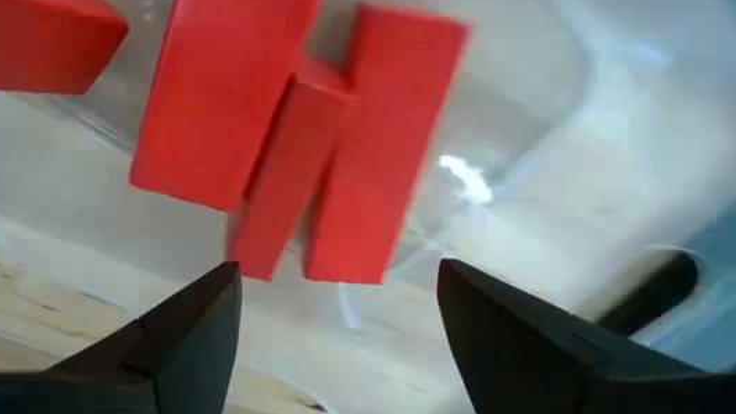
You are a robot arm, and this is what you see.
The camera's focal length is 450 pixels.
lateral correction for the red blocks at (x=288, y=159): Left 14 millimeters
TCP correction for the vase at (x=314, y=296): Not found
